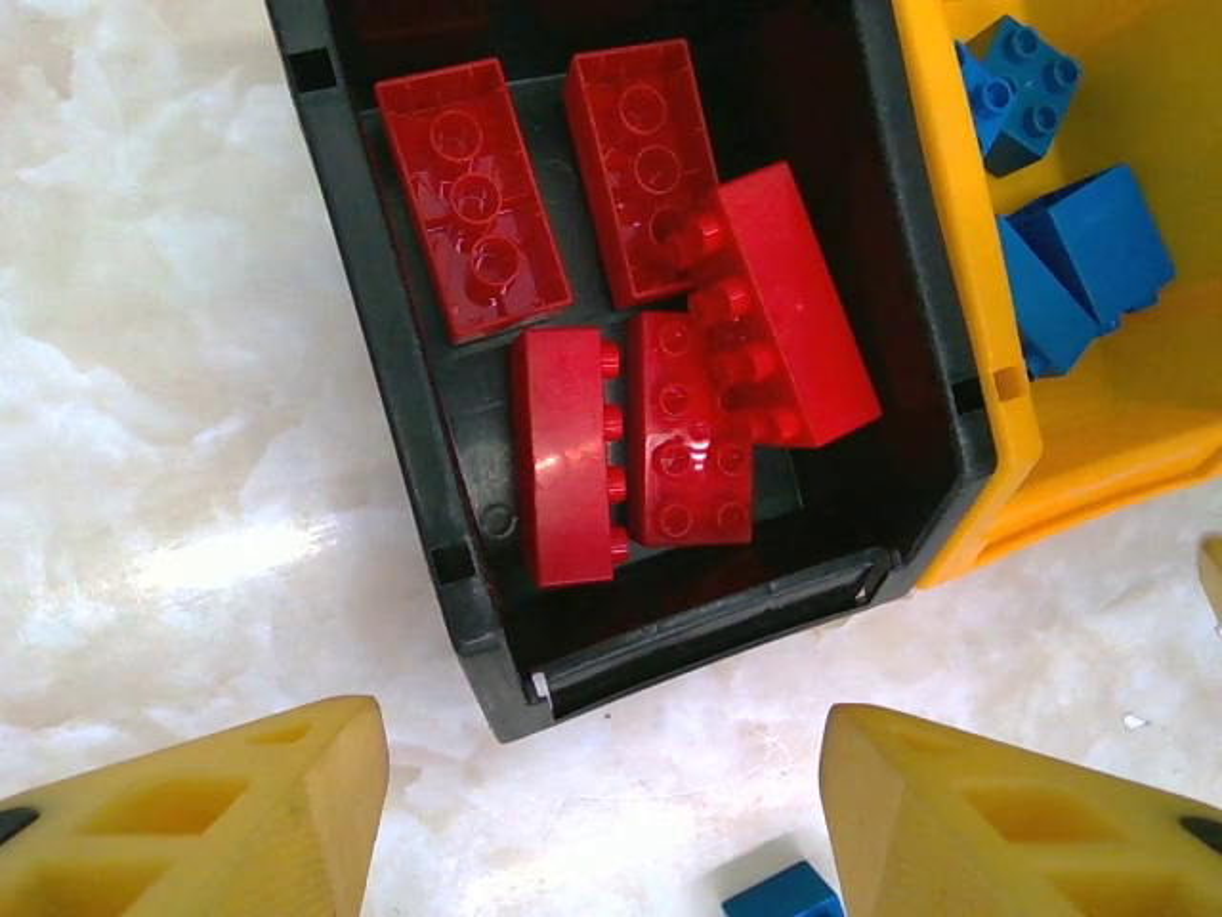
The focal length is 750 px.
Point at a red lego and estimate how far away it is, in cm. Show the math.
Position in the image: (451, 123)
Edge pixels: (435, 72), (513, 323)
Apparent size = √((513 - 435)² + (323 - 72)²) = 263 px
Actual size ≈ 6.3 cm
Depth = focal length × actual size / apparent size = 750 × 6.3 / 263 = 18.0 cm
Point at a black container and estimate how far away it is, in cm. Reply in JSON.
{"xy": [804, 85], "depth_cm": 17.4}
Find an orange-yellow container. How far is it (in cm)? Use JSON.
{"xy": [1127, 428], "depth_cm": 23.0}
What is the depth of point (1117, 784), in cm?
7.0
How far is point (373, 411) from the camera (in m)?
0.209
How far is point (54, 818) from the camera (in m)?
0.063
